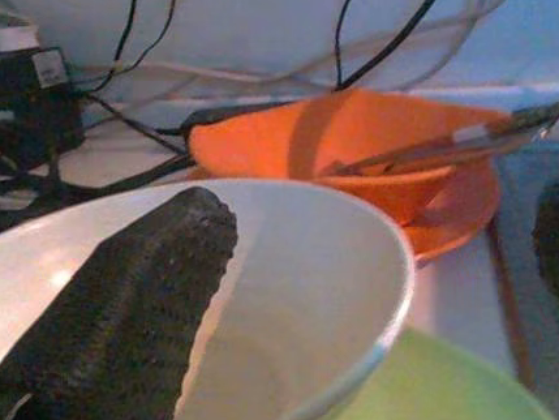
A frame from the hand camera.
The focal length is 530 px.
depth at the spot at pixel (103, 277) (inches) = 2.9
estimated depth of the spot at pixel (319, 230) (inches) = 8.6
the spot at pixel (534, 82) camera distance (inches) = 18.9
